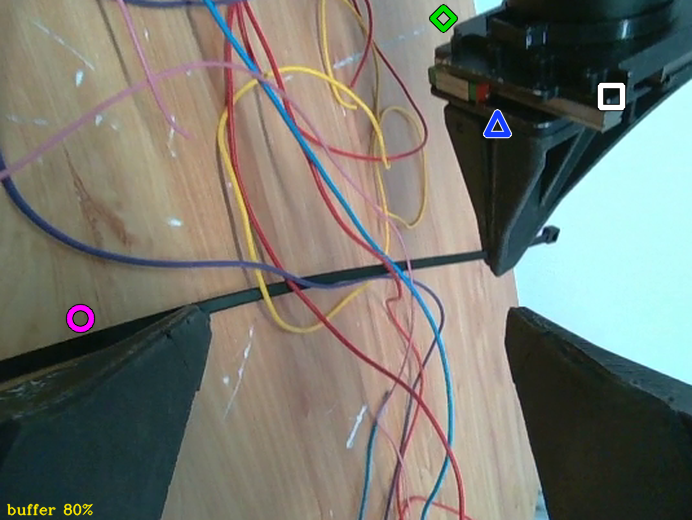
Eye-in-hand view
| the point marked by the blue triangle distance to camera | 182 mm |
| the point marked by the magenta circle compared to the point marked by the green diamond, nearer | the point marked by the magenta circle |
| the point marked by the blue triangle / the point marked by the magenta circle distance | 149 mm |
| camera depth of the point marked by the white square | 149 mm |
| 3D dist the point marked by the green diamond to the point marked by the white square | 307 mm |
